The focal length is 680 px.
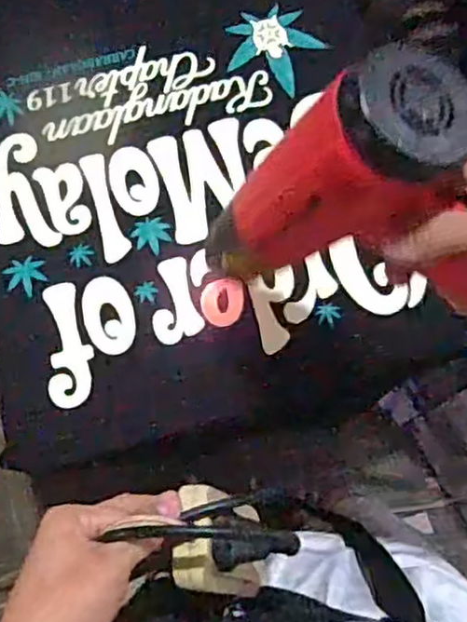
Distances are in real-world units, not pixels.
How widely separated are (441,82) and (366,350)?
11.79 inches

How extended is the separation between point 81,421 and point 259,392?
5.83 inches

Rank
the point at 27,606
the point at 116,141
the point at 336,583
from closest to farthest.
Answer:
the point at 27,606 → the point at 336,583 → the point at 116,141

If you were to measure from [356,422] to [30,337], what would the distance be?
280 millimetres

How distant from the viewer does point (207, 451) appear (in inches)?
22.43

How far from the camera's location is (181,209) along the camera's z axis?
594mm

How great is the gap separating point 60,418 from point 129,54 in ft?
1.11

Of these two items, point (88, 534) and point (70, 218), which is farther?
point (70, 218)

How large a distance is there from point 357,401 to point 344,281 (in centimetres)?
10.1

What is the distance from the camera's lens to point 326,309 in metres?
0.59

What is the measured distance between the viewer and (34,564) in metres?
0.39

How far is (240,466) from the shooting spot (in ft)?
1.87

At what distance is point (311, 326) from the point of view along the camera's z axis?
0.59 metres

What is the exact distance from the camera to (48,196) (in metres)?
0.58

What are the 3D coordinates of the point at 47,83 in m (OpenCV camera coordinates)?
(-0.174, -0.213, 0.604)

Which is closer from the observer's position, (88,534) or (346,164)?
(346,164)

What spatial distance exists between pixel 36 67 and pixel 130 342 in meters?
0.28

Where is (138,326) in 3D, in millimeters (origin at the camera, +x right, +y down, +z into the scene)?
(-80, 12, 569)

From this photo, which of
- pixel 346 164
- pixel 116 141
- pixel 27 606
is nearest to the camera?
pixel 346 164

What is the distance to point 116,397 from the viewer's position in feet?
1.84

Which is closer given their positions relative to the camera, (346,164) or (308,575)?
(346,164)

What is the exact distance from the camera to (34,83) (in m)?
0.60

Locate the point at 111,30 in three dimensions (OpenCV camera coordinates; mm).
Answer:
(-117, -273, 627)
